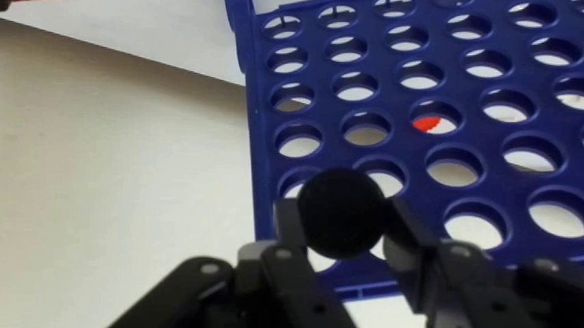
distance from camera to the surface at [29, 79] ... 0.399 m
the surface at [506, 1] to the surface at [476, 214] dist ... 0.147 m
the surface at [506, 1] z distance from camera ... 0.306 m
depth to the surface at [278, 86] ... 0.289 m
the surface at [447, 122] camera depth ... 0.269 m
